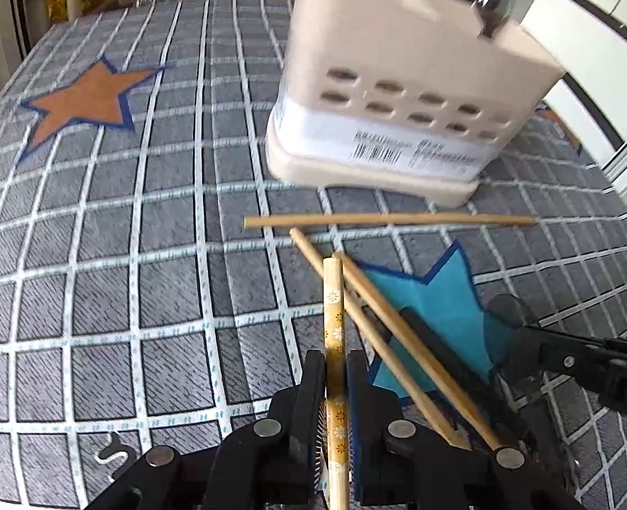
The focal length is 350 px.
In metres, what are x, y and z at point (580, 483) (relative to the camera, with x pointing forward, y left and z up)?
(0.143, -0.178, -0.153)

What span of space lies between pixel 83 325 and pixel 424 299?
0.626ft

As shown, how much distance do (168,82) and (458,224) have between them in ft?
0.878

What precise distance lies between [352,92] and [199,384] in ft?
0.528

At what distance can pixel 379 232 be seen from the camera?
0.215 metres

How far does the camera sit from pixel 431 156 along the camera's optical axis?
0.202 meters

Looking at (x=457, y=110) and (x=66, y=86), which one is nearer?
(x=457, y=110)

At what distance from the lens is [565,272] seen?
0.781ft

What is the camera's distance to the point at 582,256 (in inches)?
10.06

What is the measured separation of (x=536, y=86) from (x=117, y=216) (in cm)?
25.2

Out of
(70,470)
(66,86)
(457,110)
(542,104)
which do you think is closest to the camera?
(70,470)

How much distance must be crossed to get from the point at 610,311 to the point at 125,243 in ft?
1.263

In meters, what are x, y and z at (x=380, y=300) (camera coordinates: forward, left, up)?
(0.184, -0.036, -0.025)

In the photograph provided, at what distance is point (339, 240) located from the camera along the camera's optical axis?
206mm

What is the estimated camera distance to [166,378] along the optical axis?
14.6 cm

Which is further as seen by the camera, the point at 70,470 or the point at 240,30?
the point at 240,30

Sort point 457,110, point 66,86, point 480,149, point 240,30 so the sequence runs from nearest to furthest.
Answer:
point 457,110, point 480,149, point 66,86, point 240,30

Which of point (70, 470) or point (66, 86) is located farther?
point (66, 86)

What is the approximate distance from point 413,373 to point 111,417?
6.08 inches

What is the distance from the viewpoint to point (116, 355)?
14.5cm

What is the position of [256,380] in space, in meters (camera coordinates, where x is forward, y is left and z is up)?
(0.154, 0.027, -0.058)

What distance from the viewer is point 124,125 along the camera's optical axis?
8.82 inches

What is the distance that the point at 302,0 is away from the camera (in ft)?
0.427
